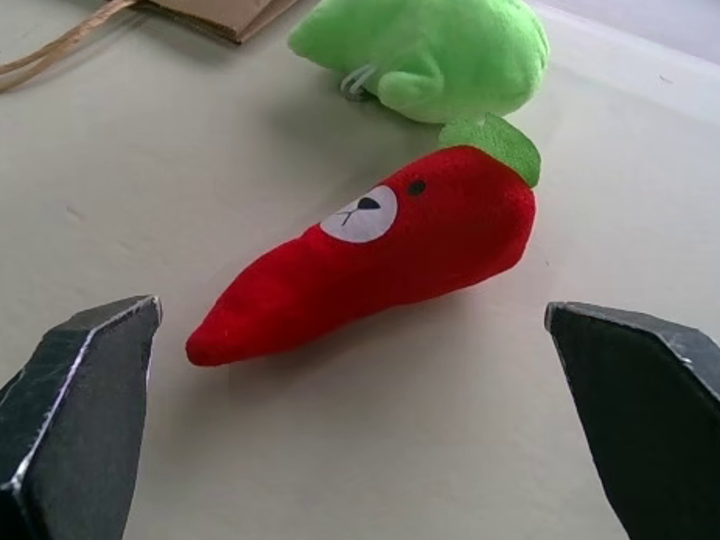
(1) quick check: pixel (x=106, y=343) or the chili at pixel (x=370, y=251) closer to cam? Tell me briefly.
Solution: Between pixel (x=106, y=343) and the chili at pixel (x=370, y=251), the lens is nearest to pixel (x=106, y=343).
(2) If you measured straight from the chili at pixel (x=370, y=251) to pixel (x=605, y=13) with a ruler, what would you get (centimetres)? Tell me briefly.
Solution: The distance of the chili at pixel (x=370, y=251) from pixel (x=605, y=13) is about 20.8 centimetres.
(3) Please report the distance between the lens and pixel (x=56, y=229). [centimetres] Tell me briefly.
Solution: Pixel (x=56, y=229) is at a depth of 19.6 centimetres.
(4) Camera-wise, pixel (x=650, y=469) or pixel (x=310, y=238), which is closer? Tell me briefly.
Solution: The nearer to the camera, of pixel (x=650, y=469) and pixel (x=310, y=238), is pixel (x=650, y=469).
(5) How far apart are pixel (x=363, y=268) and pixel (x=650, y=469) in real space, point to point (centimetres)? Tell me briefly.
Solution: The distance of pixel (x=363, y=268) from pixel (x=650, y=469) is about 10.0 centimetres.
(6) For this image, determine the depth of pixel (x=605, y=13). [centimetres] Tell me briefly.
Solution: In camera coordinates, pixel (x=605, y=13) has a depth of 29.8 centimetres.
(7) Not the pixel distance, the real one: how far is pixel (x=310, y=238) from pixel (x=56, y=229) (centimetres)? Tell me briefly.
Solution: Measured in 3D, the distance from pixel (x=310, y=238) to pixel (x=56, y=229) is 9.0 centimetres.
